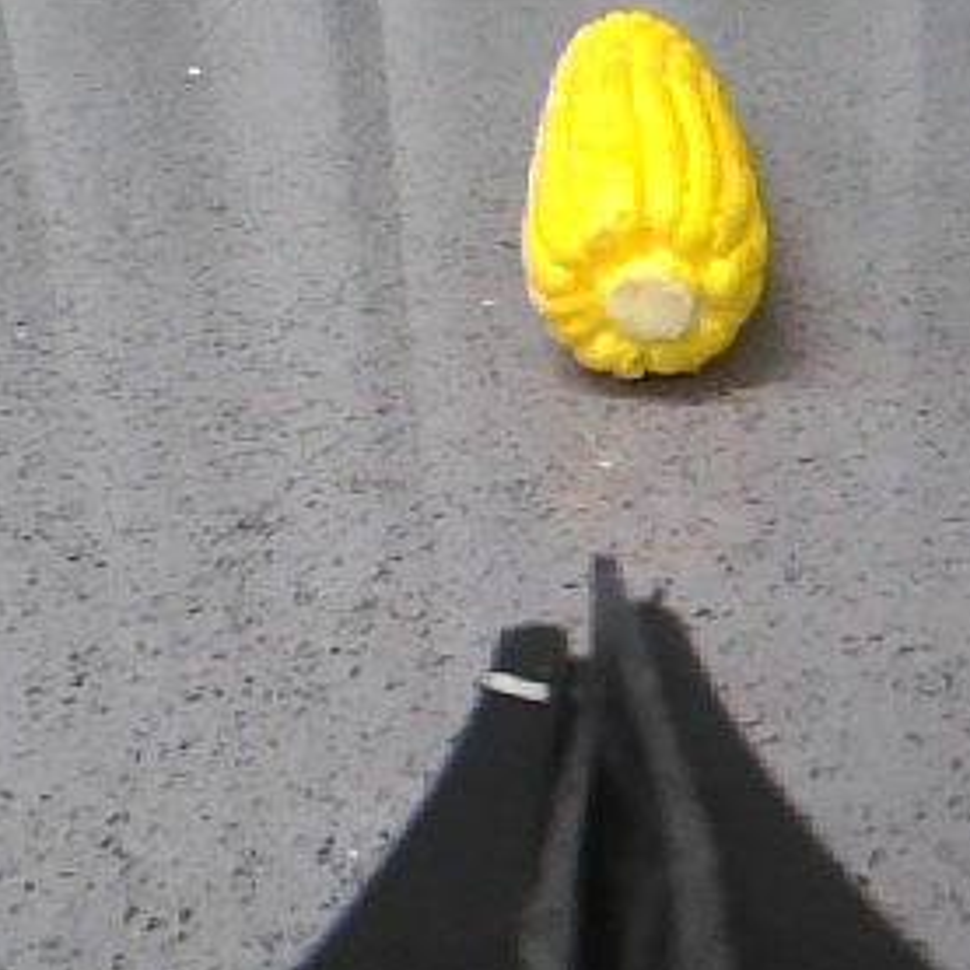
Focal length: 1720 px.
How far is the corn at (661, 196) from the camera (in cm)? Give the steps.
Physical span ≈ 5.1 cm
Opposite edges: (527, 196), (765, 196)
Span in pixels = 765 − 527 = 238 px
Depth = focal length × physical span ÷ span in pixels = 1720 × 5.1 ÷ 238 = 36.9 cm
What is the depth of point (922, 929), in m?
0.222
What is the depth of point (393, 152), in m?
0.500
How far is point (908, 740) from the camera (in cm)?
25.4
